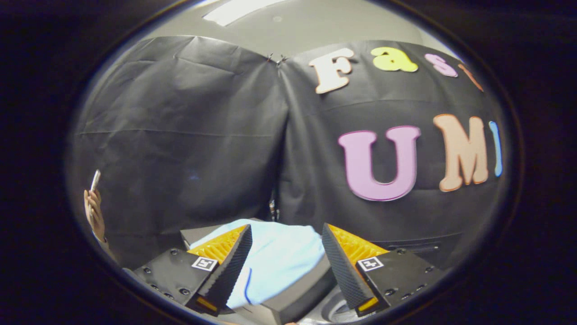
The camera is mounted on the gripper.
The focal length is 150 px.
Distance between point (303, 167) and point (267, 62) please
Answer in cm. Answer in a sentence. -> The segment joining point (303, 167) and point (267, 62) has a length of 74.7 cm.
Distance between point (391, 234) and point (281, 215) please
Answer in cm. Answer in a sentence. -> The segment joining point (391, 234) and point (281, 215) has a length of 53.5 cm.
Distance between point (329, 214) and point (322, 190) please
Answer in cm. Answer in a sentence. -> The segment joining point (329, 214) and point (322, 190) has a length of 13.1 cm.
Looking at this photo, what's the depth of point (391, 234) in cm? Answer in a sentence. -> From the viewpoint of this photo, point (391, 234) is 43.5 cm away.
